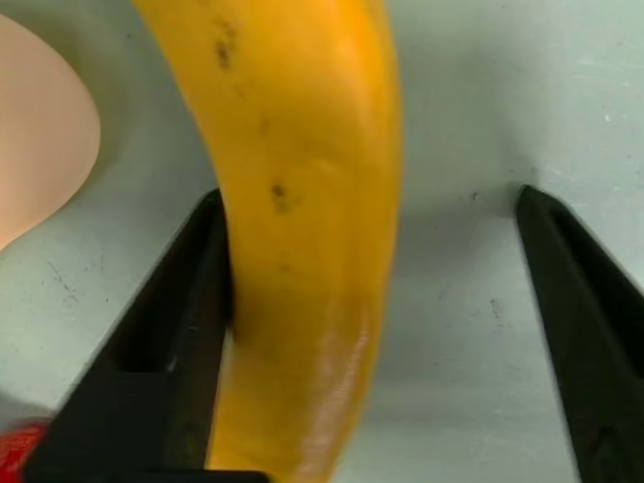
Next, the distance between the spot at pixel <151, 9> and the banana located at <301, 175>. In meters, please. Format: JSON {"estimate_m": 0.031}
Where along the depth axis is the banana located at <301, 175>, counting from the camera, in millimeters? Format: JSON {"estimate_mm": 81}
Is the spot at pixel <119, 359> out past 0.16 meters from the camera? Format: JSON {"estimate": false}
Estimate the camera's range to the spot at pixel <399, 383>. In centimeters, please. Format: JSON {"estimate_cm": 15.3}
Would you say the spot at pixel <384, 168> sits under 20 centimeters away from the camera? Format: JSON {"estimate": true}
